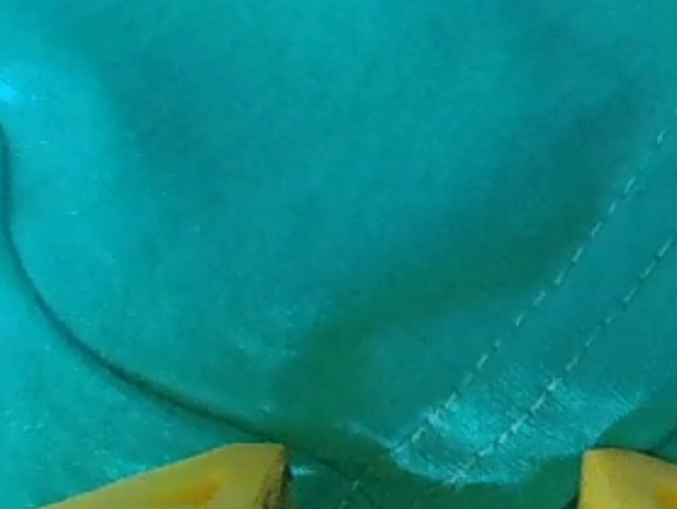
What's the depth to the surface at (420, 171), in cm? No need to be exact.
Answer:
approximately 9 centimeters
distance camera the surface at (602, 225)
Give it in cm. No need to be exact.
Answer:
approximately 8 centimeters
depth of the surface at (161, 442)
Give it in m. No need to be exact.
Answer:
approximately 0.11 meters
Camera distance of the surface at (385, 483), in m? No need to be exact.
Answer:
approximately 0.10 meters
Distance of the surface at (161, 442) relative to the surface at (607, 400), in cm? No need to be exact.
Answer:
approximately 5 centimeters
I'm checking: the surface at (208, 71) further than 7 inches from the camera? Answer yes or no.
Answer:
no
